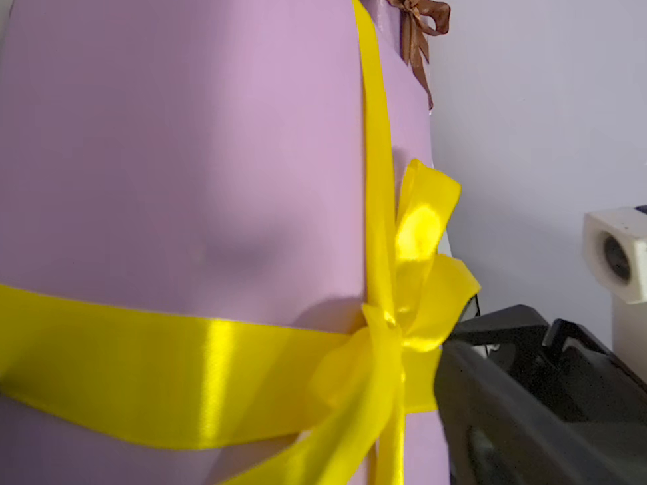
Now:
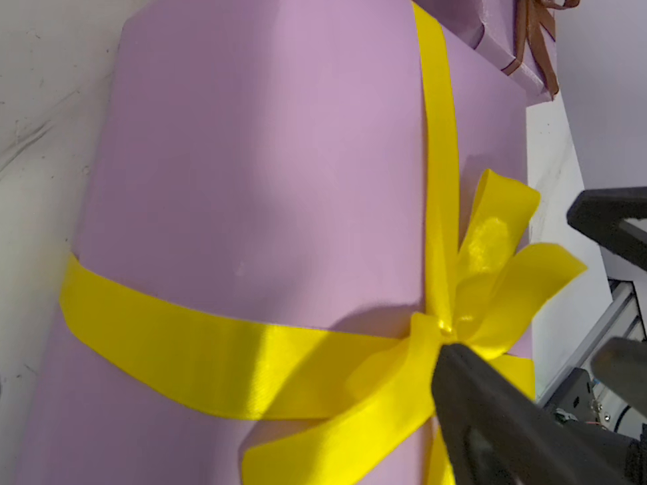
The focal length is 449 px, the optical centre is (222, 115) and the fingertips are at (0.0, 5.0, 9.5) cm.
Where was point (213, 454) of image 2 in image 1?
out of view
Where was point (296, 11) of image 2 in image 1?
out of view
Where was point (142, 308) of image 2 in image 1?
[51, 312]
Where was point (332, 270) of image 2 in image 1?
[291, 258]
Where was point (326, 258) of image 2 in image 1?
[285, 243]
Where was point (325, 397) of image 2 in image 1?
[285, 403]
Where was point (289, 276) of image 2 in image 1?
[249, 264]
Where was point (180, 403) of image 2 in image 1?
[113, 437]
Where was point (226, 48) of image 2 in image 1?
out of view
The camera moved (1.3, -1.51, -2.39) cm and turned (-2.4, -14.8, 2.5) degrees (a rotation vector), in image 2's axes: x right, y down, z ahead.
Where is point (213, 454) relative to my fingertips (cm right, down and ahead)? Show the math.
In image 1: out of view, so can't triangulate
Estimated depth ≈ 10.5 cm
Right of the camera ≈ -0.2 cm
Down from the camera ≈ 7.4 cm
Offset = (right, down, depth) - fingertips = (-0.2, 7.4, 10.5) - (0.0, 5.0, 9.5) = (-0.2, 2.4, 1.0) cm
If I closed now, would that point be between the fingertips? no
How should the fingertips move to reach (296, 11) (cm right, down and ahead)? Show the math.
In image 1: out of view, so can't triangulate
Estimated depth ≈ 13.6 cm
Right of the camera ≈ 2.2 cm
Down from the camera ≈ -3.0 cm
Offset = (right, down, depth) - fingertips = (2.2, -3.0, 13.6) - (0.0, 5.0, 9.5) = (2.2, -8.0, 4.1) cm
If I closed now, would that point be between the fingertips? no
